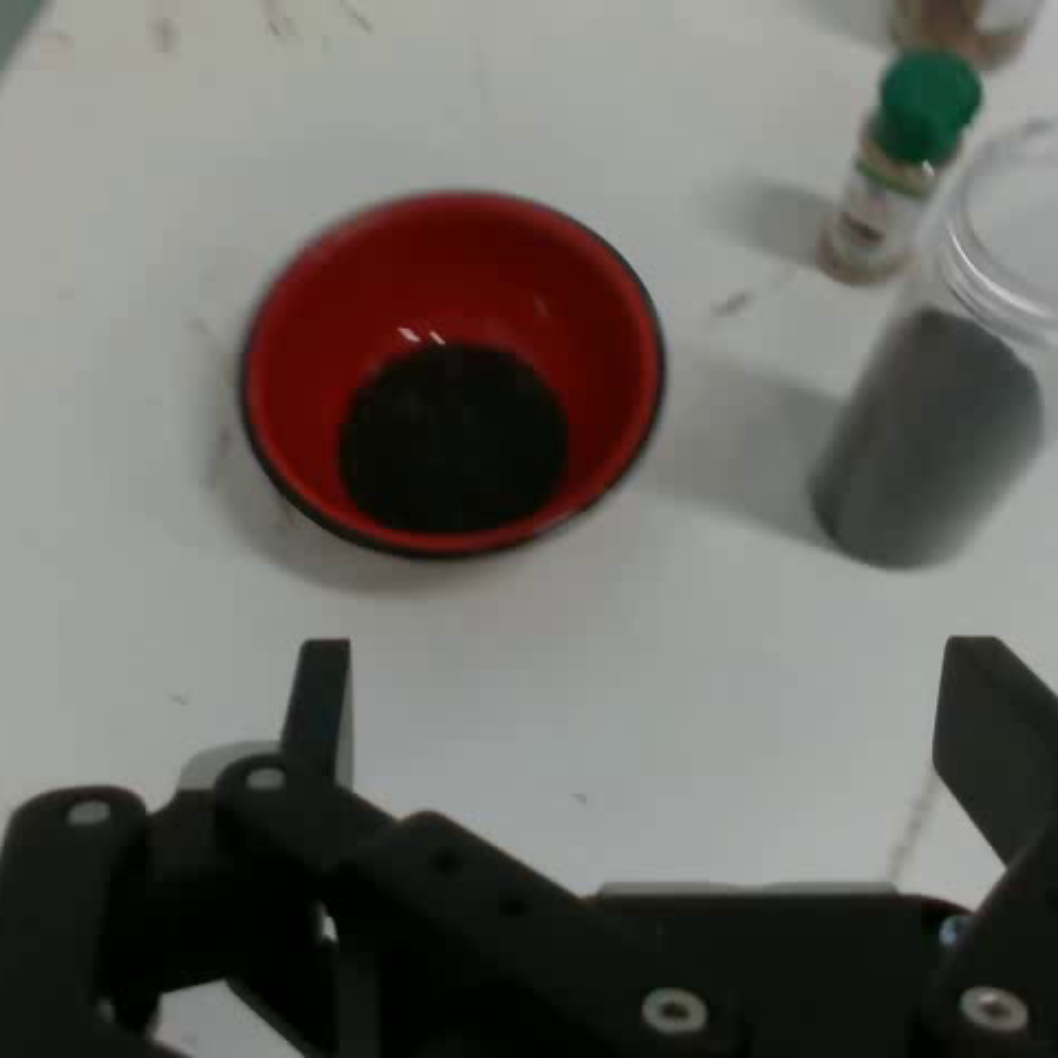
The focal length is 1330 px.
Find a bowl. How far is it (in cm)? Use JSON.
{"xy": [457, 366], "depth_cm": 53.4}
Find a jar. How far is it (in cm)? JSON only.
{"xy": [970, 375], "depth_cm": 38.1}
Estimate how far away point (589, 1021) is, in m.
0.094
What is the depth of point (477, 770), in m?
0.478
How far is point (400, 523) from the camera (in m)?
0.502
